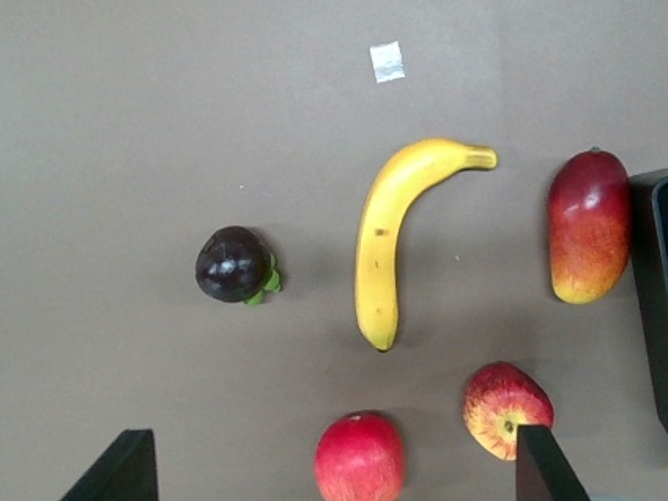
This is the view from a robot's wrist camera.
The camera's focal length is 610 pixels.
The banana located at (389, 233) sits 19.2 in from the camera.
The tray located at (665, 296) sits 16.0 in from the camera.
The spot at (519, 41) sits 18.6 in from the camera.
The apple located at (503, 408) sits 18.6 in from the camera.
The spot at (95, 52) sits 20.7 in from the camera.
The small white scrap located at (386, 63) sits 19.4 in from the camera.
